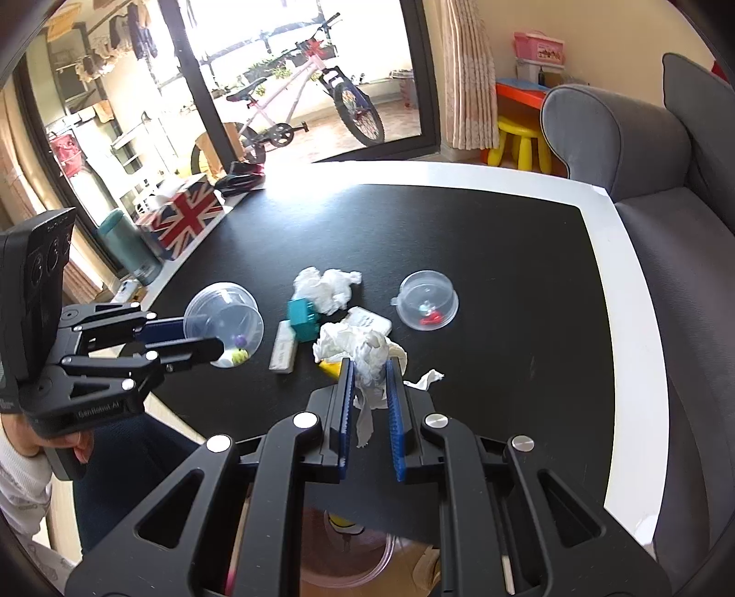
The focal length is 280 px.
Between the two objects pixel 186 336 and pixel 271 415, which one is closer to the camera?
pixel 186 336

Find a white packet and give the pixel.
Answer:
(370, 322)

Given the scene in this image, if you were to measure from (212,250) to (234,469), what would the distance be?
1.519ft

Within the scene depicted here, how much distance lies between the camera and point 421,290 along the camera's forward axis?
262 millimetres

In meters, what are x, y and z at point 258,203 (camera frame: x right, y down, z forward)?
(-0.213, -0.186, 0.508)

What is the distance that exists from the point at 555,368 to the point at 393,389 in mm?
193

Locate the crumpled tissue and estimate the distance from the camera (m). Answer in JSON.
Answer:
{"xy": [368, 356], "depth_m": 0.110}

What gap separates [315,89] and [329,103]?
12.4 cm

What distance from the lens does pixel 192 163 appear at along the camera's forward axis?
1.341 metres

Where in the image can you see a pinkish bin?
(349, 560)

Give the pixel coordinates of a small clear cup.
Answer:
(427, 301)

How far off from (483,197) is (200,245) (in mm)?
496

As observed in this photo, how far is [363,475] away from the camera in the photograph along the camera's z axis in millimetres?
189

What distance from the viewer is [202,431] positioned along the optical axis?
0.231 m

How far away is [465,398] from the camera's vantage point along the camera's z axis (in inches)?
8.35

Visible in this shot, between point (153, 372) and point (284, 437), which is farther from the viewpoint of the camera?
point (153, 372)

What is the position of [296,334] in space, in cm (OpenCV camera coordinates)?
(-6.8, 3.6, 26.9)

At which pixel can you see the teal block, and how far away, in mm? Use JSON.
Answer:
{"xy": [303, 319], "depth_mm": 258}

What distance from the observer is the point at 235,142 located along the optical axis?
123.7cm

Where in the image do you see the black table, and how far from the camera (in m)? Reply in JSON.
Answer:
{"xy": [506, 276], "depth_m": 0.280}

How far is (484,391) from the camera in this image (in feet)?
0.694

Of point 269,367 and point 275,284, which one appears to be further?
point 275,284

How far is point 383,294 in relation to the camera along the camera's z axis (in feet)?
0.984
